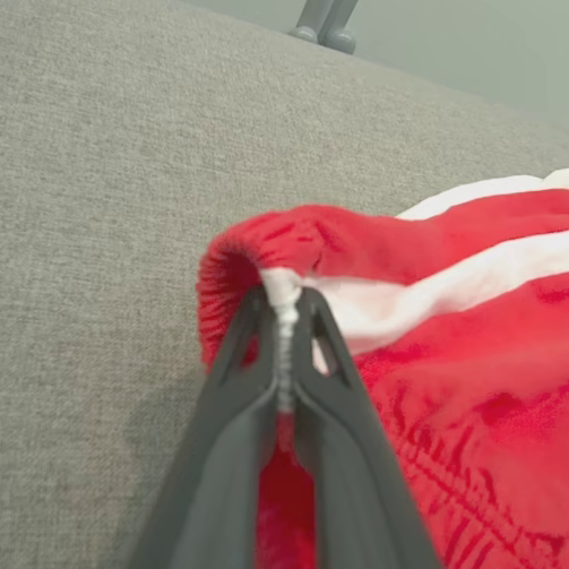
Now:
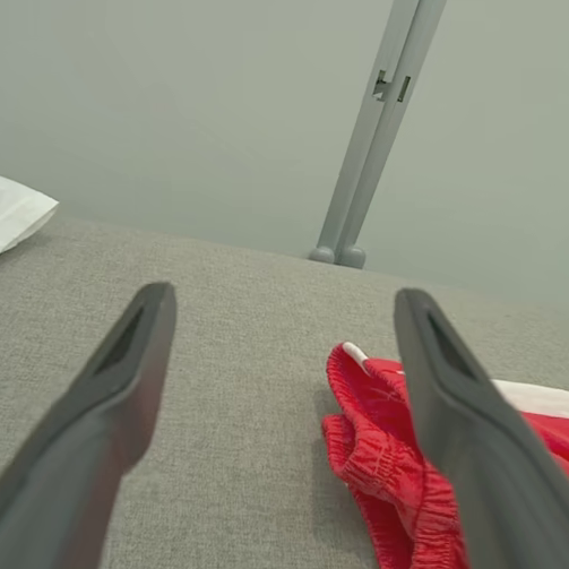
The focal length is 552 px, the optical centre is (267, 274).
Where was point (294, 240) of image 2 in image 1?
[278, 10]
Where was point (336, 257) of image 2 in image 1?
[320, 41]
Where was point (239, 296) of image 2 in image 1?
[210, 89]
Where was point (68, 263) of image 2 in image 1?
out of view
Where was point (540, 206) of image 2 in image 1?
out of view
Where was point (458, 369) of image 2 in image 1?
on the gripper
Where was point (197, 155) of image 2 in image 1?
out of view
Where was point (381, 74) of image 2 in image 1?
out of view
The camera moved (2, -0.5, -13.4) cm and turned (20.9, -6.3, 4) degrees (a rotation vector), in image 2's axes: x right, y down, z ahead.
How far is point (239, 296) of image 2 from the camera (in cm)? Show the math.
Same point in image 1: (210, 89)
Lens distortion: small
Without the rotation = (210, 89) rotated by (-20.9, 6.3, -4) degrees = (268, 299)
Disparity in x = 268 - 239 = 29 px
Pixels from centre = 268 - 267 = 1 px
Depth = (focal length * move right - pixels from centre * move ahead) / disparity = (552 * 2 - 1 * (-13.4)) / 29 = (1104 - (-13.4)) / 29 = 1117.4 / 29 = 38.5 cm
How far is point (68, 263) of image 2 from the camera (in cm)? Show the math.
Same point in image 1: out of view, so can't triangulate
Depth ≈ 36.8 cm
